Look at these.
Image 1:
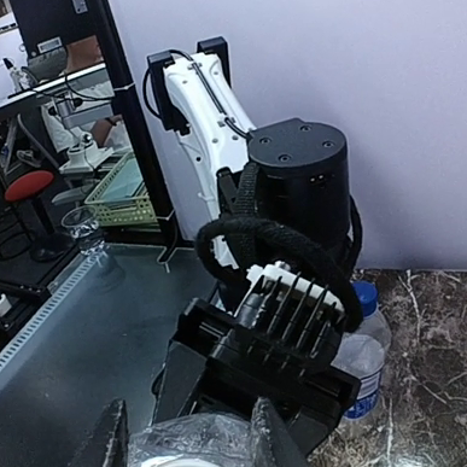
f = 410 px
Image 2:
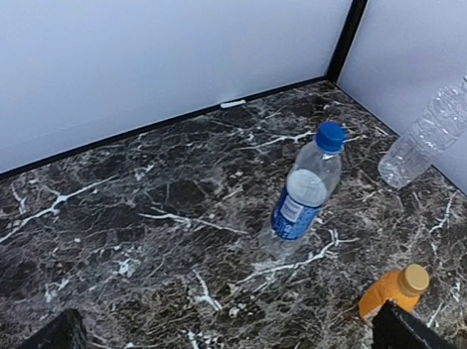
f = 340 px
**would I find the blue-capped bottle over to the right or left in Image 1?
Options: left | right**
right

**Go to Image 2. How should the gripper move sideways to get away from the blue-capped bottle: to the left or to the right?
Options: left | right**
left

